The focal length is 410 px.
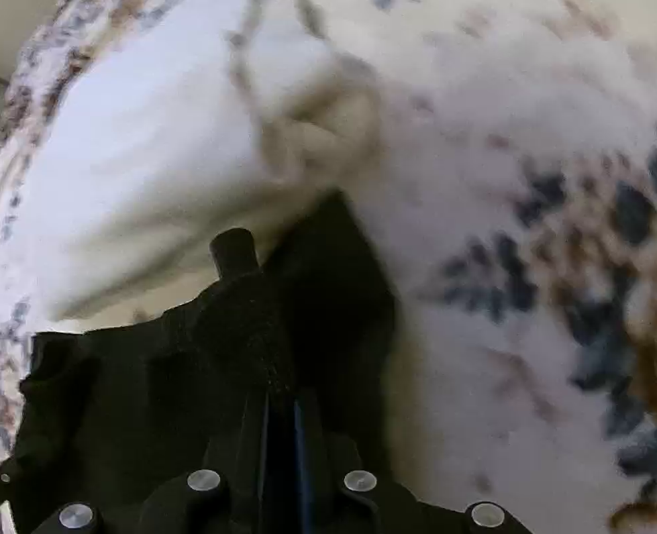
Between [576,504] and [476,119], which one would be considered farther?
[476,119]

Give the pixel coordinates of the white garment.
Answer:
[163,159]

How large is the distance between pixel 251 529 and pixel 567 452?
0.108 metres

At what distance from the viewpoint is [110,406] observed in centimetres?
16.3

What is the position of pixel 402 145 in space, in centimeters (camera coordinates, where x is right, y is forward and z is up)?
(3.2, 16.8, 5.1)

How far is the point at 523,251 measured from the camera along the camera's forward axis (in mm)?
135

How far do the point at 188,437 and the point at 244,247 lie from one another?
0.077 metres

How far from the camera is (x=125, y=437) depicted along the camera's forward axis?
0.154 metres

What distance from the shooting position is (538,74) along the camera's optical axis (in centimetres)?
14.3

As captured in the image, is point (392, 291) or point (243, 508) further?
point (392, 291)

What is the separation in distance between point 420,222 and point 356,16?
13.0cm

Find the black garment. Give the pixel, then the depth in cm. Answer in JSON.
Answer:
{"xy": [163, 374], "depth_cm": 15.5}

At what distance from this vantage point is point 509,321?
133 mm

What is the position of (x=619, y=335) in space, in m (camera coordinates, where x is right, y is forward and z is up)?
(0.099, 0.112, -0.021)

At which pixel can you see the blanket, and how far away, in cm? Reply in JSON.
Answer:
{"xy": [619, 172], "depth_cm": 12.1}

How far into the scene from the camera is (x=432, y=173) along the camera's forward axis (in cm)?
15.9

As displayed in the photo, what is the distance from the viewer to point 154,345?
0.530 ft

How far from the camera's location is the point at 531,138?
14.1cm

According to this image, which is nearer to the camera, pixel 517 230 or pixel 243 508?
pixel 243 508
